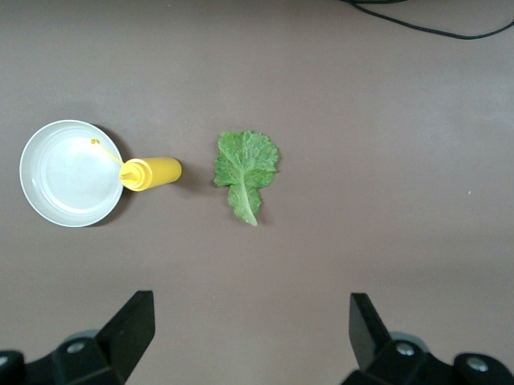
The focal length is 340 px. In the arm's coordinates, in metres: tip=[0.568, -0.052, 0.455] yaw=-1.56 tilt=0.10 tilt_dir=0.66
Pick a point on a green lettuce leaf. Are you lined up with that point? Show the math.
Green lettuce leaf: at (247, 167)
Where the gripper would land: (283, 202)
Gap right in the picture ≈ -0.062 m
Gap up in the picture ≈ 0.065 m
Picture right, in the arm's axes = (cos(yaw), sin(yaw)) = (cos(-1.56), sin(-1.56)) = (0.011, -1.000)
Picture up, in the arm's axes = (-sin(yaw), cos(yaw)) = (1.000, 0.011)
Move = gap right × picture right + gap up × picture up = -0.062 × (0.011, -1.000) + 0.065 × (1.000, 0.011) = (0.064, 0.063) m
Target = tip + move = (0.568, -0.052) + (0.064, 0.063) = (0.632, 0.011) m
Length of the move = √(0.064² + 0.063²) = 0.090 m
Lined up (within 0.02 m)? 0.090 ≥ 0.02, so no
